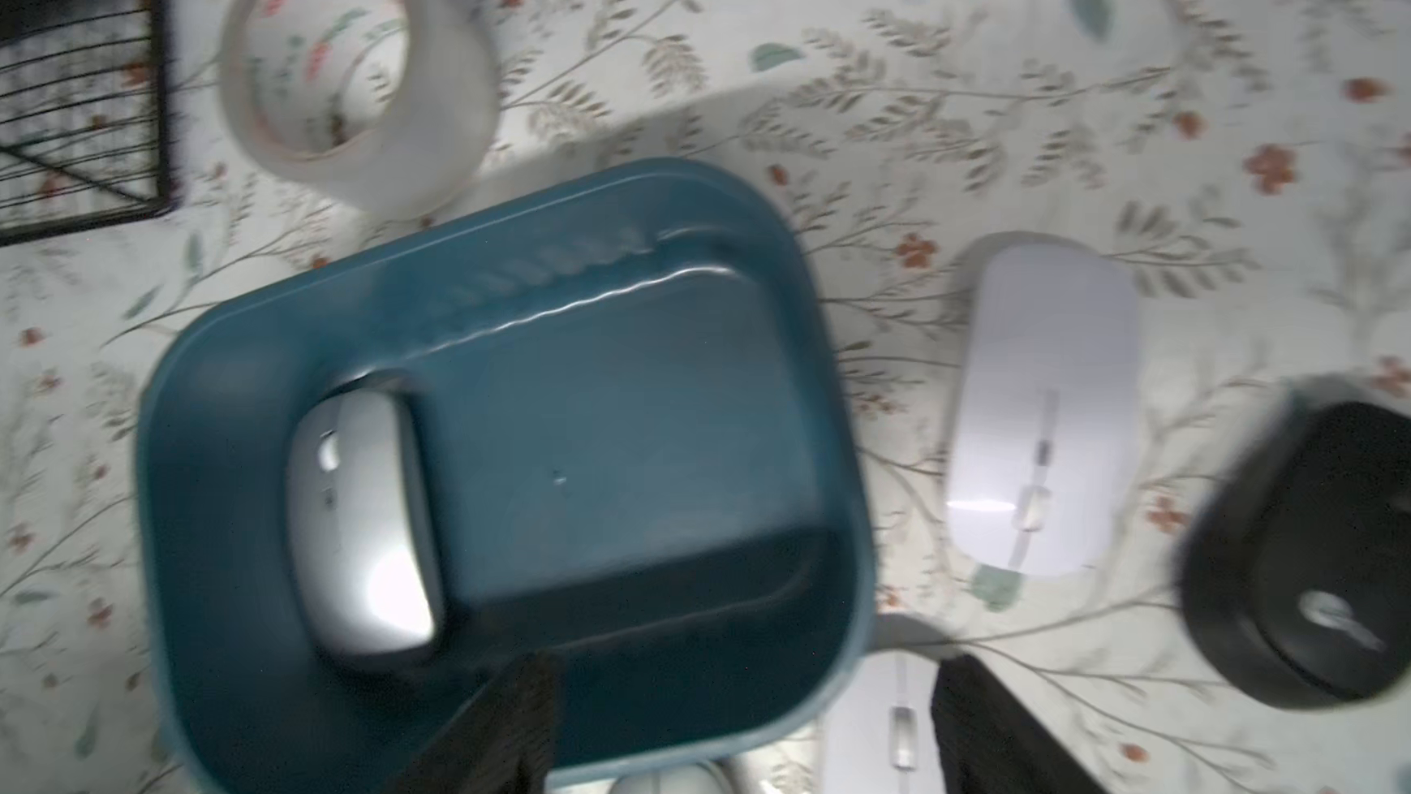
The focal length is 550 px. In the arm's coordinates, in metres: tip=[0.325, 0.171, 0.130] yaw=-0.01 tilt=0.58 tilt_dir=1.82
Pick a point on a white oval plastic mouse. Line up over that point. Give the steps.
White oval plastic mouse: pixel (1039, 407)
Spot straight below the gripper: (806, 540)
Gap right in the image: about 0.082 m
Gap up in the image: about 0.048 m
Image right, in the arm's axes = (cos(yaw), sin(yaw)) = (cos(-0.01), sin(-0.01)) = (1.000, -0.010)
Image up, in the arm's axes = (-sin(yaw), cos(yaw)) = (0.010, 1.000)
Move = gap right * image right + gap up * image up = 0.082 * (1.000, -0.010) + 0.048 * (0.010, 1.000) = (0.082, 0.047) m
Goal = tip + move = (0.325, 0.171) + (0.082, 0.047) = (0.407, 0.218) m
Length of the move = sqrt(0.082^2 + 0.047^2) = 0.095 m
Lined up to begin with (within 0.02 m)? 0.095 >= 0.02, so no
